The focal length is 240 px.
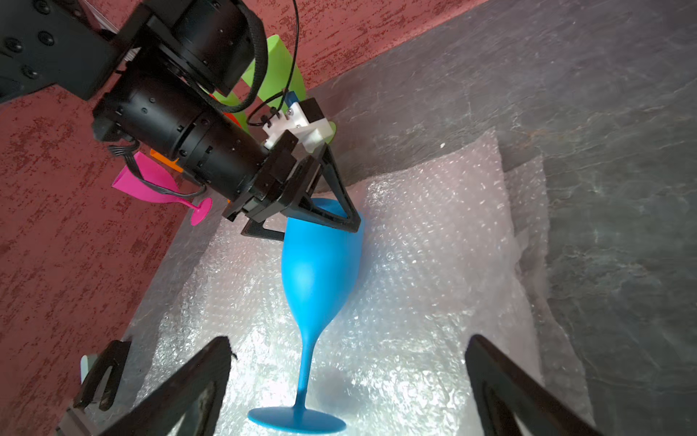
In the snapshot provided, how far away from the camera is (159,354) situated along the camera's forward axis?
0.338 meters

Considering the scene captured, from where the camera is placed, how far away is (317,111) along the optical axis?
0.271 m

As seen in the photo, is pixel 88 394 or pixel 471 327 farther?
pixel 88 394

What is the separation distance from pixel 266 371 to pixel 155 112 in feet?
0.813

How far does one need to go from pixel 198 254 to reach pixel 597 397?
0.602 m

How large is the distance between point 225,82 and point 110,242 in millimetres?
637

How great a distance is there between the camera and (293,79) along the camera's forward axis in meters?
0.377

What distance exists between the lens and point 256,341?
0.287 metres

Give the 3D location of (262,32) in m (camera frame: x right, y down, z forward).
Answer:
(-0.064, -0.132, 0.190)

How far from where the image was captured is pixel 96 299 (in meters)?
0.564

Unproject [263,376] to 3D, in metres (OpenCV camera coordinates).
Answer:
(-0.087, 0.163, 0.262)

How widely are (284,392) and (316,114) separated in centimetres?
26.8

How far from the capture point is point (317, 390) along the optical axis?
0.231 metres

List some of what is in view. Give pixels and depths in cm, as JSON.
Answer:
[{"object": "stem", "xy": [307, 362], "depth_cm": 19.9}]

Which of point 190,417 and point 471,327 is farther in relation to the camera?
point 471,327

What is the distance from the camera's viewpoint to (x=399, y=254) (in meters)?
0.241

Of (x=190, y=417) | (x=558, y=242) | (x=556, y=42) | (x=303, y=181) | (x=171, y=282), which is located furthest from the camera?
(x=171, y=282)

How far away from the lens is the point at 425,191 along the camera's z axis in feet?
0.816
